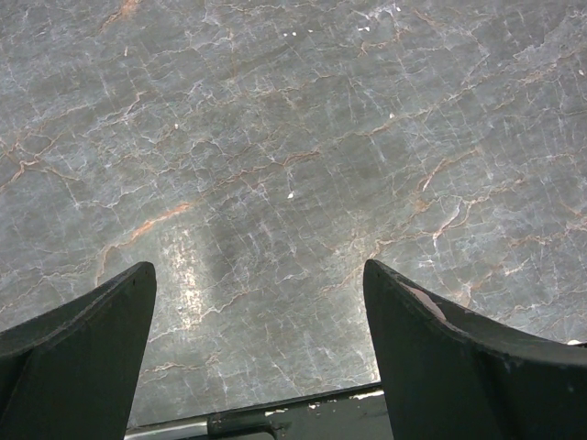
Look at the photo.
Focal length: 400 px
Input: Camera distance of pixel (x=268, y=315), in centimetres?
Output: Roughly 31.5 centimetres from the viewpoint.
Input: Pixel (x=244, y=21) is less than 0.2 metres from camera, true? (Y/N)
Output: N
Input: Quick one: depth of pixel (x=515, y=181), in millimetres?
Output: That's 343 millimetres.
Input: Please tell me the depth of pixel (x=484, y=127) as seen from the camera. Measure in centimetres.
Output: That's 34.1 centimetres.
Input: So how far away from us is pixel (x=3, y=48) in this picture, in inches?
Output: 11.6 inches, roughly.
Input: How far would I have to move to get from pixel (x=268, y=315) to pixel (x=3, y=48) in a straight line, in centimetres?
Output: 29.9 centimetres or so.
